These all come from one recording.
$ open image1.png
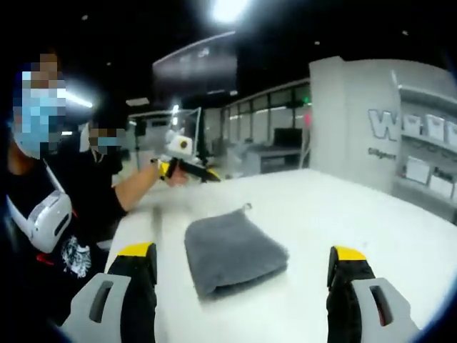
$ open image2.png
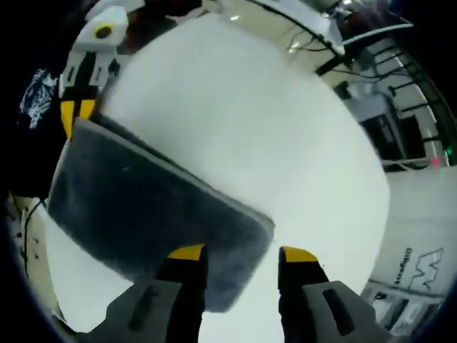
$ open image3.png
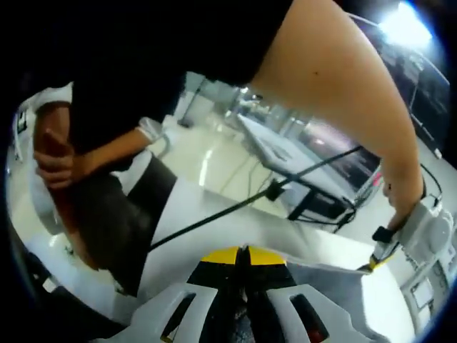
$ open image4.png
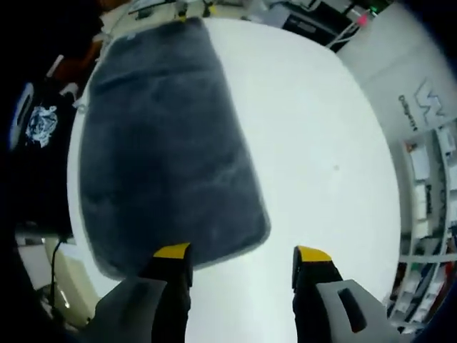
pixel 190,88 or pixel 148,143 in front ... Pixel 148,143.
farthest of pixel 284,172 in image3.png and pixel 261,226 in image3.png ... Pixel 261,226 in image3.png.
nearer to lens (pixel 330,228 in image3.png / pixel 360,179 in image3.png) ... Pixel 360,179 in image3.png.
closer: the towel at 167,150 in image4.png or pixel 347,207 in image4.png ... The towel at 167,150 in image4.png.
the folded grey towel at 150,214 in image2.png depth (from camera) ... 16 cm.
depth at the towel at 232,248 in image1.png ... 25 cm.
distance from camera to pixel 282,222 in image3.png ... 31 cm.
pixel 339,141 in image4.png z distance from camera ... 34 cm.
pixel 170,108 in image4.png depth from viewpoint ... 23 cm.
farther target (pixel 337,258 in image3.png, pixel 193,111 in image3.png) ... Pixel 193,111 in image3.png.
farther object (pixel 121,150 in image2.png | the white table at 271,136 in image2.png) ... The white table at 271,136 in image2.png.
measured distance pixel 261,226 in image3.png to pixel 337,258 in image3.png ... 25 cm.
